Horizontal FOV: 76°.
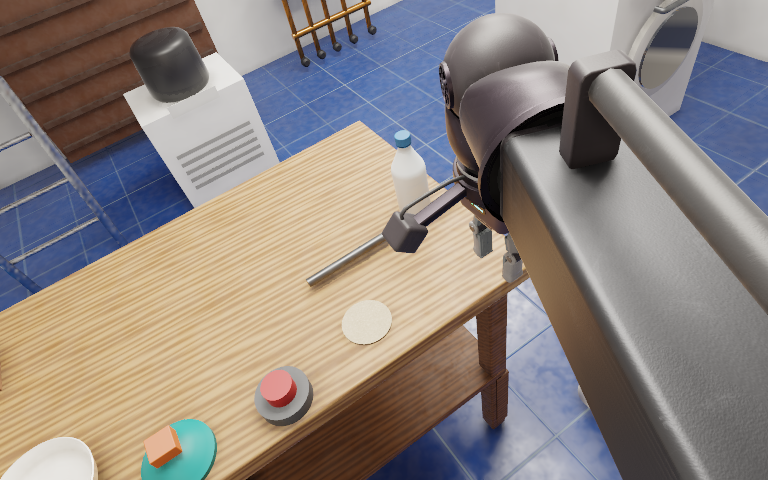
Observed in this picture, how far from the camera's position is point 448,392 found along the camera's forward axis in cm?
131.5

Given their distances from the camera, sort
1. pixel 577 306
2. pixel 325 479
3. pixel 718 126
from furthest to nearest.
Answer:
pixel 718 126 → pixel 325 479 → pixel 577 306

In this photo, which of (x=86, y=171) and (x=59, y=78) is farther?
(x=86, y=171)

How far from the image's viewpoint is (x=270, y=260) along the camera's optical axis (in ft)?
3.654

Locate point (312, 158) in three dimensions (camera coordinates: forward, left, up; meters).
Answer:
(1.339, 0.196, 0.224)

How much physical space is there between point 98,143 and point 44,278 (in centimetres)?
94.6

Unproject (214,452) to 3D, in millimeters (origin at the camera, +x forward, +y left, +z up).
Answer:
(830, 288, -362)

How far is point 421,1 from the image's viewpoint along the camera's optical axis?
12.628ft

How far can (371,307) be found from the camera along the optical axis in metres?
0.974

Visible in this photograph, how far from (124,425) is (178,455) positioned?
17.6cm

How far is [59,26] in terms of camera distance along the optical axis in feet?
8.433

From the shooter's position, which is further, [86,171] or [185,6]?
[86,171]

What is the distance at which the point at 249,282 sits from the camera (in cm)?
108.1

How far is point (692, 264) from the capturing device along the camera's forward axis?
0.562ft

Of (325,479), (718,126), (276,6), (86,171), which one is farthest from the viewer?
(276,6)

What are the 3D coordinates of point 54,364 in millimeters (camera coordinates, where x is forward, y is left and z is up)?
(1025, 692, -262)

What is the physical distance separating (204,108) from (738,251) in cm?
248.4

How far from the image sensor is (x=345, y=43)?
3605 millimetres

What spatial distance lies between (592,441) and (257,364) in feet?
3.759

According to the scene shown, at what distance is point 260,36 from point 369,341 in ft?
10.314

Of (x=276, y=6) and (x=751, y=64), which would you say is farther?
(x=276, y=6)

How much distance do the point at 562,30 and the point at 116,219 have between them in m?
2.438

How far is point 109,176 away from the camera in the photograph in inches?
117.81
